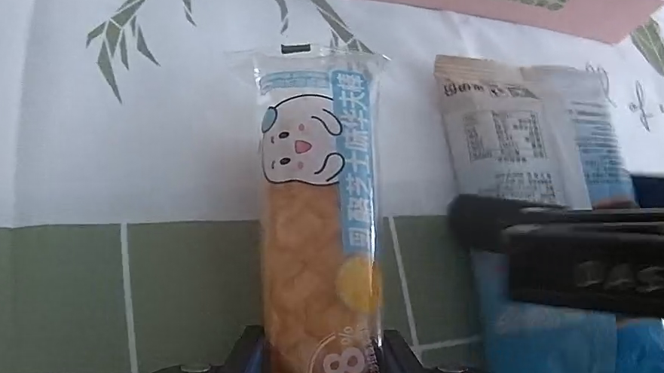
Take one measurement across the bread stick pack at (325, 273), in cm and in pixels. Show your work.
Real span ≈ 3.0 cm
Opposite edges: (262, 275), (379, 273)
Span in pixels = √((379 - 262)² + (275 - 273)²) = 117 px
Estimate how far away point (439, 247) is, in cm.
20.5
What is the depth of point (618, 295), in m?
0.126
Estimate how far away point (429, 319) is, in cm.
19.2
